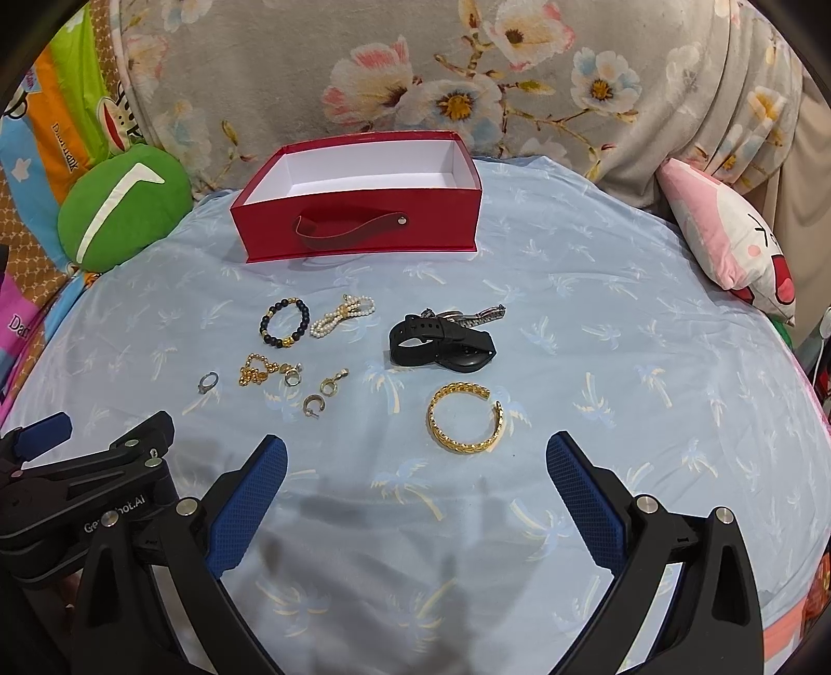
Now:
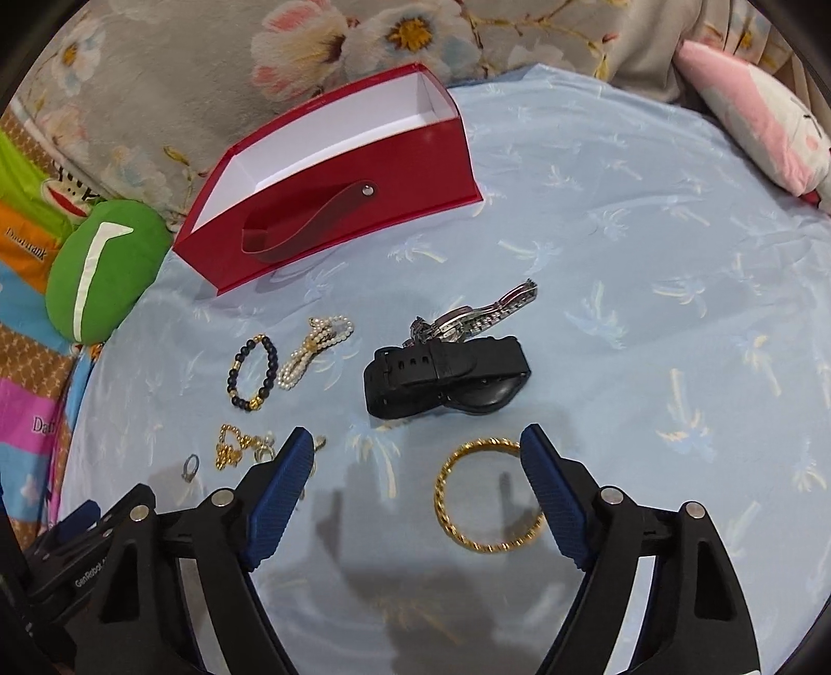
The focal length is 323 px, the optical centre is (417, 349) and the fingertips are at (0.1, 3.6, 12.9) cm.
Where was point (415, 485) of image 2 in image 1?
[414, 407]
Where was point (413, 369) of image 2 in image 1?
[429, 330]
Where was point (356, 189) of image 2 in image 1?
[394, 217]
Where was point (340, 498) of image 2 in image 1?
[355, 412]
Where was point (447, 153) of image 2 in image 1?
[463, 212]
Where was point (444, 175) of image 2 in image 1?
[456, 227]
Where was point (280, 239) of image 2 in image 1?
[327, 234]
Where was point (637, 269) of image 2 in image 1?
[573, 315]
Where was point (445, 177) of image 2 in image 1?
[456, 228]
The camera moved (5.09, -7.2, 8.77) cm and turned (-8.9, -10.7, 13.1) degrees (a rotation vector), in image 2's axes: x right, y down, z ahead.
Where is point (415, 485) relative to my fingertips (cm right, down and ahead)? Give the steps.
Same point in image 1: (414, 407)
Lens distortion: small
With the camera's turn undone = (414, 407) rotated by (8.9, 10.7, -13.1) degrees = (482, 349)
Shift in y = 349 - 485 = -136 px
Pixels from centre = 349 - 349 = 0 px
Depth = (focal length * move down - pixels from centre * move ahead) / shift = (323 * (-7.2) - 0 * 8.77) / (-136) = (-2325.6 - 0) / (-136) = -2325.6 / (-136) = 17.1 cm
Right of the camera ~ -0.1 cm
Down from the camera ~ 7.7 cm
From the fingertips = (right, down, depth) - fingertips = (-0.1, 7.7, 17.1) - (0.1, 3.6, 12.9) = (-0.2, 4.1, 4.2) cm
Would closing now pinch that exact spot? no
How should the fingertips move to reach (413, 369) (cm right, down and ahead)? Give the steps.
Same point in image 1: (429, 330)
Lens distortion: small
With the camera's turn undone = (429, 330) rotated by (8.9, 10.7, -13.1) degrees = (480, 269)
Shift in y = 269 - 369 = -100 px
Pixels from centre = 269 - 349 = -80 px
Depth = (focal length * move down - pixels from centre * move ahead) / shift = (323 * (-7.2) - (-80) * 8.77) / (-100) = (-2325.6 - (-701.6)) / (-100) = -1624 / (-100) = 16.2 cm
Right of the camera = (x - centre x) * depth / focal length = (413 - 417) * 16.2 / 323 = -0.2 cm
Down from the camera = (y - centre y) * depth / focal length = (369 - 349) * 16.2 / 323 = 1.0 cm
From the fingertips = (right, down, depth) - fingertips = (-0.2, 1.0, 16.2) - (0.1, 3.6, 12.9) = (-0.3, -2.6, 3.3) cm
Would closing now pinch that exact spot? no
